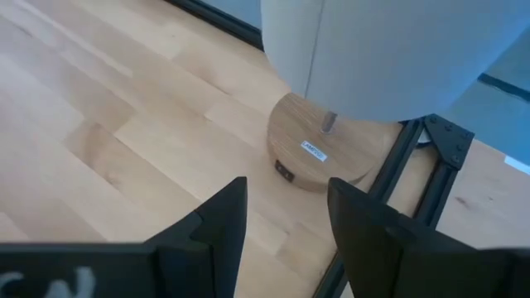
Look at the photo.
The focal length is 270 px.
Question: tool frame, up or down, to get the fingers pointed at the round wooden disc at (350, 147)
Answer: down

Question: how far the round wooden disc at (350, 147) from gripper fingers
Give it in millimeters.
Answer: 226

